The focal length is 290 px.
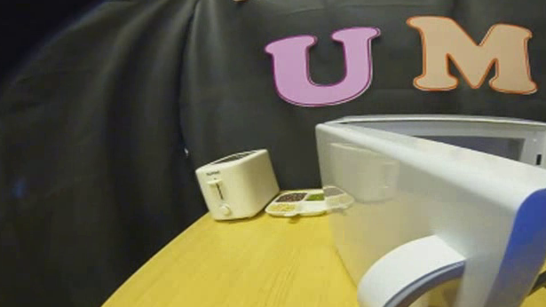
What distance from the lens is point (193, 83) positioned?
826 millimetres

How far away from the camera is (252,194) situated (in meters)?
0.624

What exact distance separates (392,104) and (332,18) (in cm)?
31.5

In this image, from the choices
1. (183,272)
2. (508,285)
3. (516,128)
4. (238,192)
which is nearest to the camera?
(508,285)

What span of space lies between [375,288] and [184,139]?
0.868 m

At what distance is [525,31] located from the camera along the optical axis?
19.01 inches

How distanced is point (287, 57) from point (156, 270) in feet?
2.062

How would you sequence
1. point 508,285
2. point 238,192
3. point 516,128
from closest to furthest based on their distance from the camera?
1. point 508,285
2. point 516,128
3. point 238,192

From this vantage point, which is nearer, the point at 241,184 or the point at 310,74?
the point at 241,184

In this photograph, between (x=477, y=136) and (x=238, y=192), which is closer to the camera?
(x=477, y=136)

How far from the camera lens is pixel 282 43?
2.390ft

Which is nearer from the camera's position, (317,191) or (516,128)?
(516,128)

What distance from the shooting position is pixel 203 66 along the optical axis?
0.816 metres

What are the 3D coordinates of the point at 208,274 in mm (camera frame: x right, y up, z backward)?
(-117, -202, -408)

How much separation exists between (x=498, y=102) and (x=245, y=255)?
0.728 metres

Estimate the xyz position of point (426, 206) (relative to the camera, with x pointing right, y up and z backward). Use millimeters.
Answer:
(64, -24, -105)

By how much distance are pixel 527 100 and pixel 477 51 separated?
21.1 centimetres

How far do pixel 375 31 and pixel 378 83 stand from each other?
163 millimetres

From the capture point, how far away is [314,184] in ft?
2.623

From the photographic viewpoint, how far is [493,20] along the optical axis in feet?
1.697

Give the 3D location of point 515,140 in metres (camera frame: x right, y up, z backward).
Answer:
(0.334, 0.042, -0.298)

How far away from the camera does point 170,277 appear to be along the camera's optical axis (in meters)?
0.417

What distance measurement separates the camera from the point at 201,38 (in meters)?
0.800
